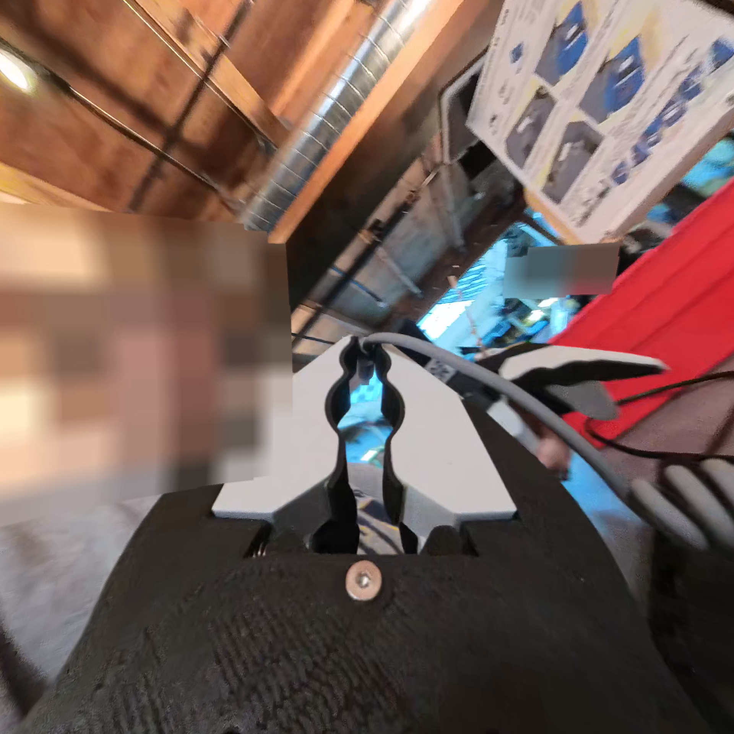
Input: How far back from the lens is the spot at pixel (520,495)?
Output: Roughly 6.7 centimetres.
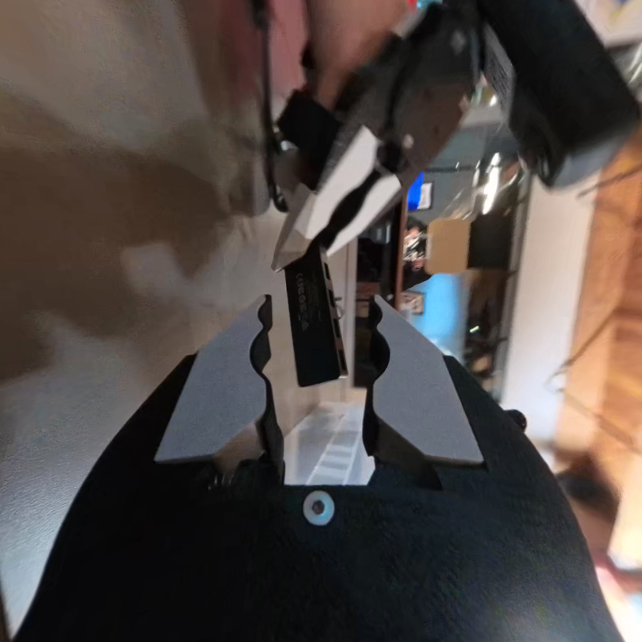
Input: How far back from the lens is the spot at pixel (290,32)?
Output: Roughly 23.5 centimetres.
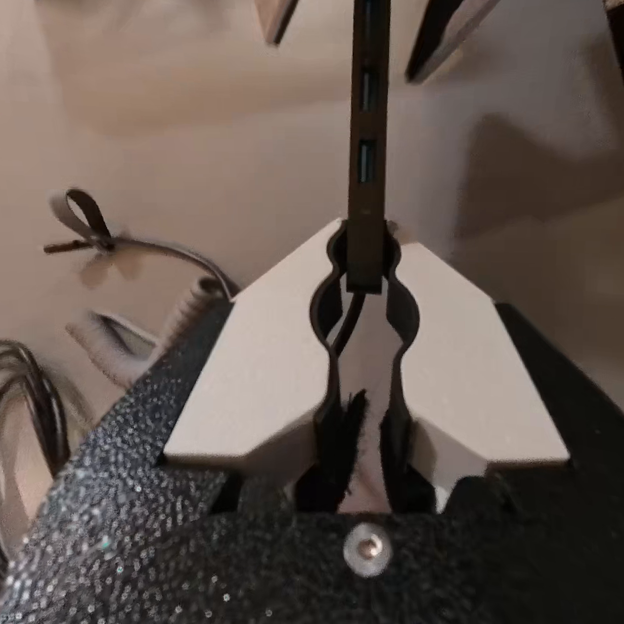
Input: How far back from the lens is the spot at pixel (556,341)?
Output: Roughly 13.1 centimetres.
